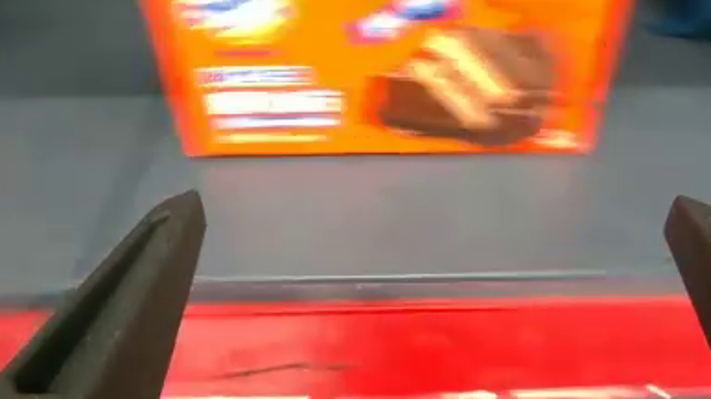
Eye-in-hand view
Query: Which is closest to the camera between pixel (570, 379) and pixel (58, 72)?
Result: pixel (570, 379)
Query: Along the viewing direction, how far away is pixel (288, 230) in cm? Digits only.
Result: 23.1
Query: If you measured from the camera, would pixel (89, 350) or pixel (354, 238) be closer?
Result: pixel (89, 350)
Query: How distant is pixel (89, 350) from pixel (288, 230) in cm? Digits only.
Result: 14.6
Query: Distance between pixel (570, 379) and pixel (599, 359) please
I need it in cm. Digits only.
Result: 1.3
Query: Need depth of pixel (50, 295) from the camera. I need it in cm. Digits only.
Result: 21.7
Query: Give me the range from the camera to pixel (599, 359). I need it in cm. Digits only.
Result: 21.2
